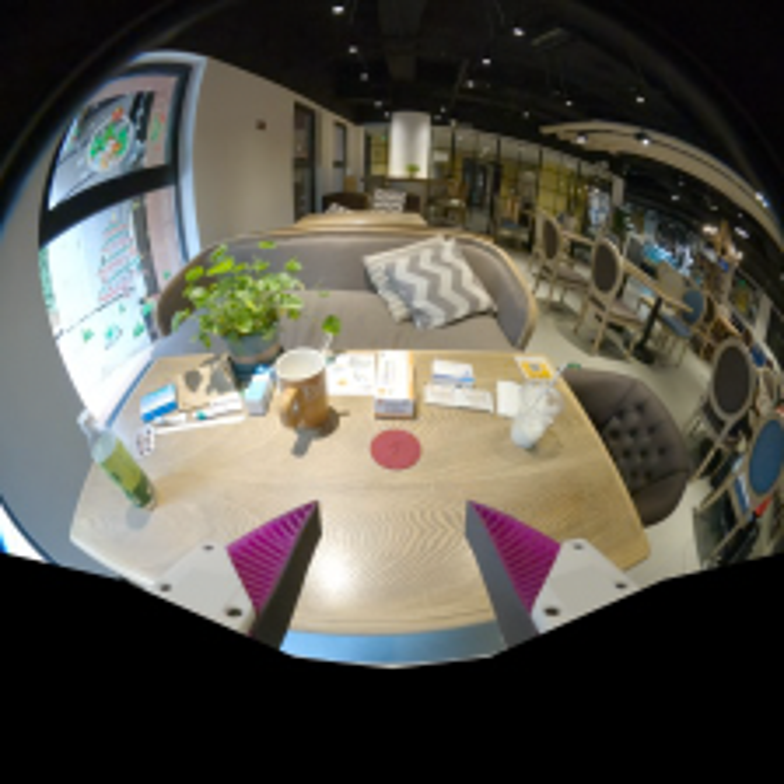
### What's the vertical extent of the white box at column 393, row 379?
Around 5.3cm

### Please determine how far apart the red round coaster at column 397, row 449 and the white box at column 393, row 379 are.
Around 14.3cm

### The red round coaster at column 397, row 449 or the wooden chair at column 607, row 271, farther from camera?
The wooden chair

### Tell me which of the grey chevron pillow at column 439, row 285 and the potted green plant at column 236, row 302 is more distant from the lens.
The grey chevron pillow

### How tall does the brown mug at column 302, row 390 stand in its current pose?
Around 12.9cm

